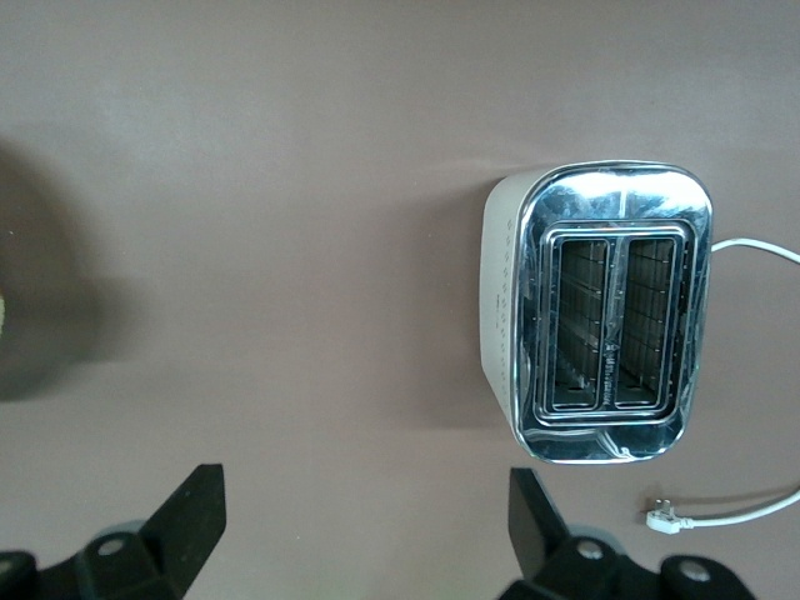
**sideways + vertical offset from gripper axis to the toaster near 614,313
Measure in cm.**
17.8 centimetres right, 2.6 centimetres up

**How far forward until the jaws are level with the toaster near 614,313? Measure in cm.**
approx. 21.7 centimetres

